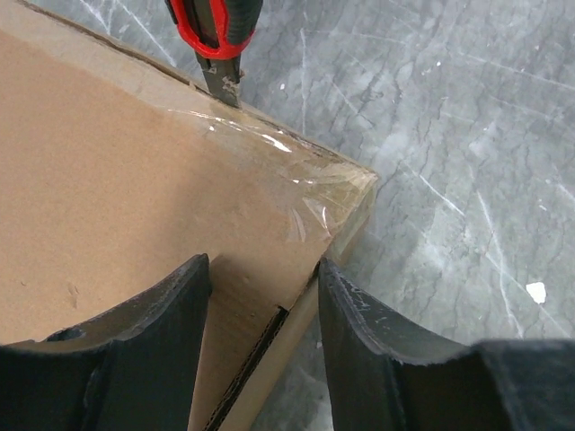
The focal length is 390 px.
Query: What's the camera depth reading for point (262, 220), in mm?
Result: 153
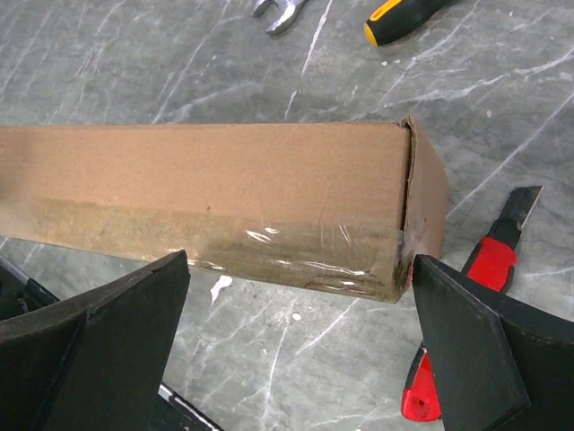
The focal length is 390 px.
Query: What's the camera depth reading for point (135, 240), in mm?
Result: 176
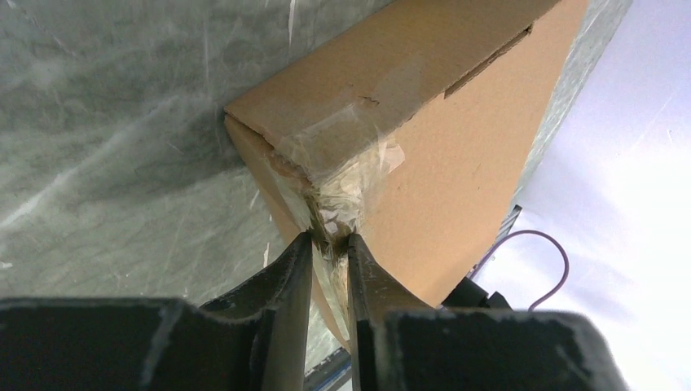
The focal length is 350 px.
Query: What's the camera depth reading for point (327, 102), in mm?
Result: 129
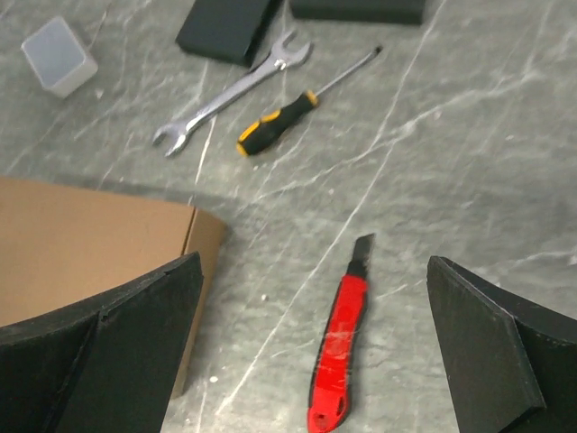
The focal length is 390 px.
Query: What's the camera depth reading for point (333, 106), in mm?
Result: 443
